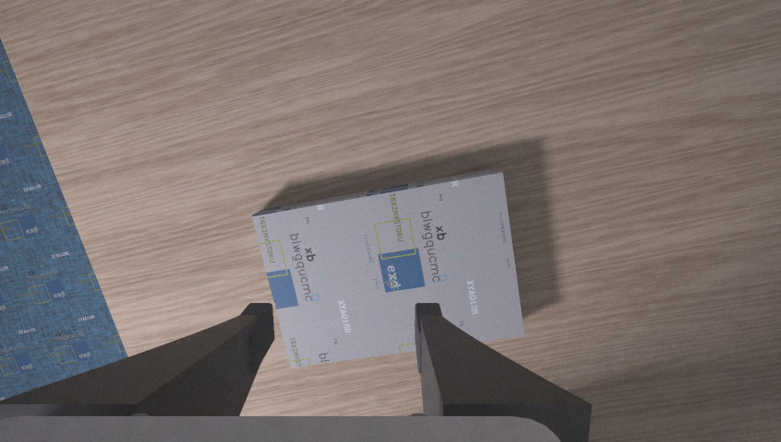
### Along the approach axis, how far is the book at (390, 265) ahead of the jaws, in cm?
17.6

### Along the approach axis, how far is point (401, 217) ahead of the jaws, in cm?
17.5

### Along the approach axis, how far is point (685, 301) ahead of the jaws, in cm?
18.4

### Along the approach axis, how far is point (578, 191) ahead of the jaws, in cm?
18.7

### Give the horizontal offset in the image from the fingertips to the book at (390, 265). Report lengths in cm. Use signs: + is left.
-1.1

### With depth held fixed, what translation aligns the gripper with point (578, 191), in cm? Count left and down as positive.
-14.3, -1.2

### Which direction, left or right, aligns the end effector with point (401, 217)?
right

